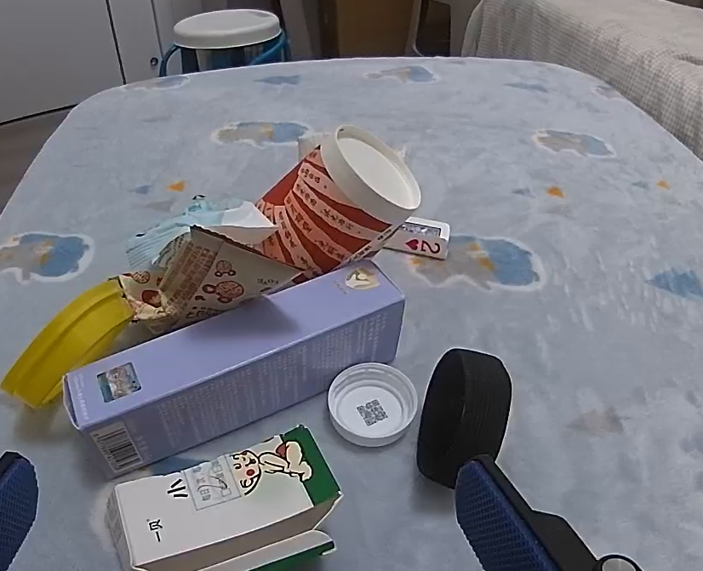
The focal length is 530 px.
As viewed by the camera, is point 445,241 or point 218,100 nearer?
point 445,241

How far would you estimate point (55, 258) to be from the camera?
0.318 meters

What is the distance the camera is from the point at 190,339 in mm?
209

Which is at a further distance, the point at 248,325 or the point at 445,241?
the point at 445,241

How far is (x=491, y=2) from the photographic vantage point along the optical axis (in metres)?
0.937

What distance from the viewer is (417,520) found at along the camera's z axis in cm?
19.7

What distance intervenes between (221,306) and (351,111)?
1.103ft

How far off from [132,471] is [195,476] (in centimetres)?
4.8

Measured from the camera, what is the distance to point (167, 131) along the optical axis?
0.467 metres

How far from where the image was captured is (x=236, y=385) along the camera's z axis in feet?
0.680

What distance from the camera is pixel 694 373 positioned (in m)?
0.259

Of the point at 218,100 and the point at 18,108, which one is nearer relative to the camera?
the point at 218,100

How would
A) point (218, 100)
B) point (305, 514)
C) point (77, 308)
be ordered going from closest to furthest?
point (305, 514), point (77, 308), point (218, 100)

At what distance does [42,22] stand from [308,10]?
3.159 ft

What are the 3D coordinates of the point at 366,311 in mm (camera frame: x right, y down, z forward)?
(7, 11, 227)

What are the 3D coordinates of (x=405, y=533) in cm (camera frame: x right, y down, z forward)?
(2.5, 9.8, 19.3)

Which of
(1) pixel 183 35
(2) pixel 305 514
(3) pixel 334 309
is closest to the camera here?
(2) pixel 305 514

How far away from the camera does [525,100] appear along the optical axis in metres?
0.544

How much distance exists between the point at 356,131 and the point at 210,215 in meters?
0.083

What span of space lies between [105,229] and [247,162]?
129 mm

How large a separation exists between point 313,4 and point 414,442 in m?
1.590

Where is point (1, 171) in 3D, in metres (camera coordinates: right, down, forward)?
(-1.100, -0.388, 1.373)

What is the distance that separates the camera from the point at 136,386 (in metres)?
0.189
